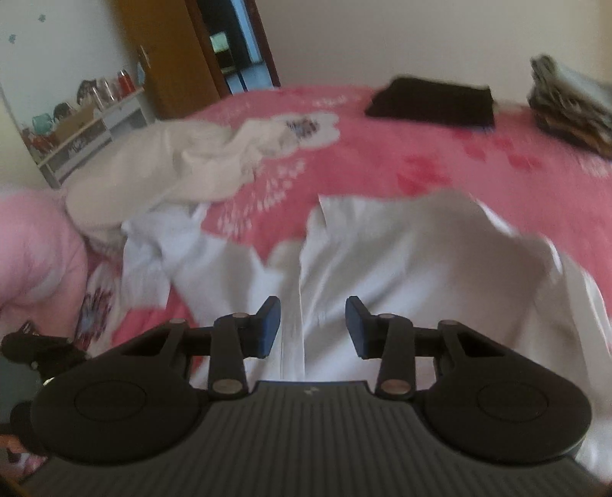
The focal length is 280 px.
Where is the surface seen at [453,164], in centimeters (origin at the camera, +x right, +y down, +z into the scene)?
(23.3, -12.6, 41.8)

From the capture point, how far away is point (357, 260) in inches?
12.63

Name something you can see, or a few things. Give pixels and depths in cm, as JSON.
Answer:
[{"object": "shirt", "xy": [421, 275], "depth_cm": 29.0}]

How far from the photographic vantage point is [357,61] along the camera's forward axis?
4.966 ft

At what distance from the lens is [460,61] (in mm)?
1144

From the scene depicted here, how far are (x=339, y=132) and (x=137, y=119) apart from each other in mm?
1758

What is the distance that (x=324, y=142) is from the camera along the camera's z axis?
21.75 inches

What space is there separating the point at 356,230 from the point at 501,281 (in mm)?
187

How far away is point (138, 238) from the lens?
379 mm

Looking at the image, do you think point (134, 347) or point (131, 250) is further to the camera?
point (131, 250)

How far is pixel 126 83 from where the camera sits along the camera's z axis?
136.8 centimetres

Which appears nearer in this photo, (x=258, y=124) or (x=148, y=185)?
(x=148, y=185)

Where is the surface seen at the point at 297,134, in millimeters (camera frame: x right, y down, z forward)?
(-31, -237, 606)

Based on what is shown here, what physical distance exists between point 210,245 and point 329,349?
0.227 metres

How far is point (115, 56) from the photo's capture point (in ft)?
4.403

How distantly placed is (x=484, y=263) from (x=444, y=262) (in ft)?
0.161

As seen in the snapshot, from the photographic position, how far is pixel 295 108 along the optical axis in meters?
0.748

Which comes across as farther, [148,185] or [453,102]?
[453,102]
